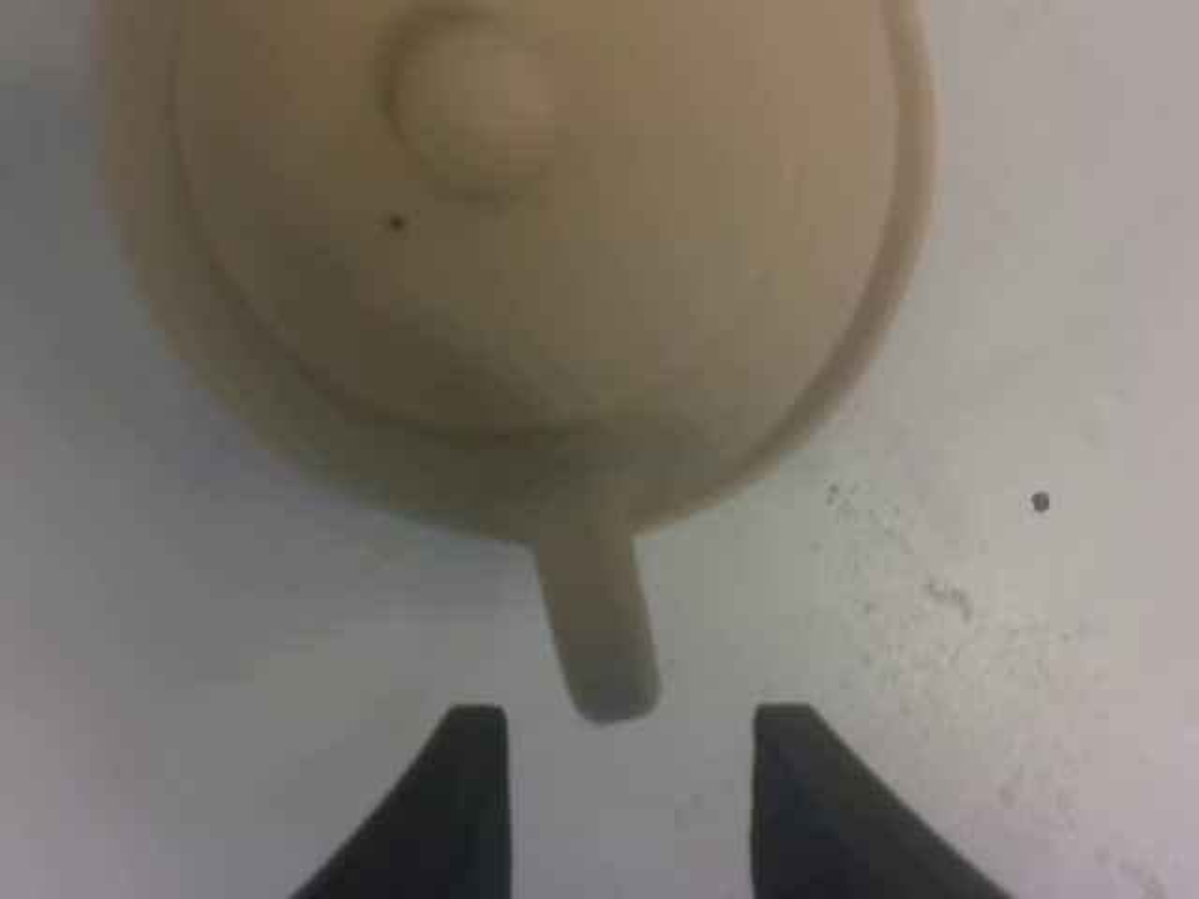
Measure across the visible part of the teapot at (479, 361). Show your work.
True span: about 10.7 cm
Edges: (182, 361), (868, 361)
Apparent span = 868 - 182 = 686 px
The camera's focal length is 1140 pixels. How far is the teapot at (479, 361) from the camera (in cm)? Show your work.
Distance = focal length * true span / apparent span = 1140 * 10.7 / 686 = 17.8 cm
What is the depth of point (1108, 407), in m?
0.180
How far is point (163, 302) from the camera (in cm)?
17.8
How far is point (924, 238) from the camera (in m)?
0.174
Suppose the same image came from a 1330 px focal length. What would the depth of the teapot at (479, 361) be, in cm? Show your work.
Distance = focal length * true span / apparent span = 1330 * 10.7 / 686 = 20.7 cm
